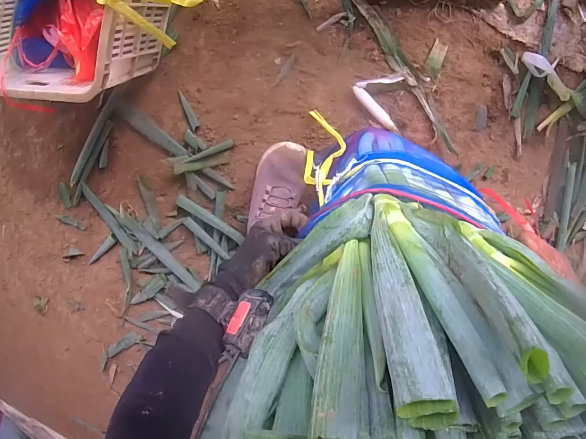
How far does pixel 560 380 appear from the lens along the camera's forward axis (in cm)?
14.7

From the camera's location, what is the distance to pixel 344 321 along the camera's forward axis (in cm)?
25.8

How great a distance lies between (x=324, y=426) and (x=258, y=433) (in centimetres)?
5.9

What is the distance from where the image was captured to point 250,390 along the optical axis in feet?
0.87

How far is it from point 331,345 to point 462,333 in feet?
0.31

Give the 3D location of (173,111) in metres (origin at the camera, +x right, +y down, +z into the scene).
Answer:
(-0.270, -0.237, 0.750)

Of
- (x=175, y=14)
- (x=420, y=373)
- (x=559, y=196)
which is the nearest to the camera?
(x=420, y=373)

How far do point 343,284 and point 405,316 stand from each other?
0.09m

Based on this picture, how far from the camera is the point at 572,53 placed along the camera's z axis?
574 mm

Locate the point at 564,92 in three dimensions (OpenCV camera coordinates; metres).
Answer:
(0.564, -0.298, 0.595)

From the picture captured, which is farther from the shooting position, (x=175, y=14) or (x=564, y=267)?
(x=175, y=14)

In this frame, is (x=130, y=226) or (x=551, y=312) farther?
(x=130, y=226)

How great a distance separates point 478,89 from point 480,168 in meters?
0.18

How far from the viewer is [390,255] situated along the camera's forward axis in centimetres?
26.6

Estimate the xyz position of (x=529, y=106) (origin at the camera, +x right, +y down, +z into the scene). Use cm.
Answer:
(49.7, -26.4, 64.7)

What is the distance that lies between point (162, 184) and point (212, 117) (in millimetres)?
214

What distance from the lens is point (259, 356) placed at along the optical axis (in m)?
0.30

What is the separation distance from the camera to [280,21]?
644 mm

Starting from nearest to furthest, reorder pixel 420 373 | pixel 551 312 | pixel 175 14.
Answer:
pixel 420 373, pixel 551 312, pixel 175 14

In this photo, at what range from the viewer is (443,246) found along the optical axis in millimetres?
283

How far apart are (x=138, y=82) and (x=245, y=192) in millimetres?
361

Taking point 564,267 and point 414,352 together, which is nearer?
point 414,352

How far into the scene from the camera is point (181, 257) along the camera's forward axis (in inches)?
36.66
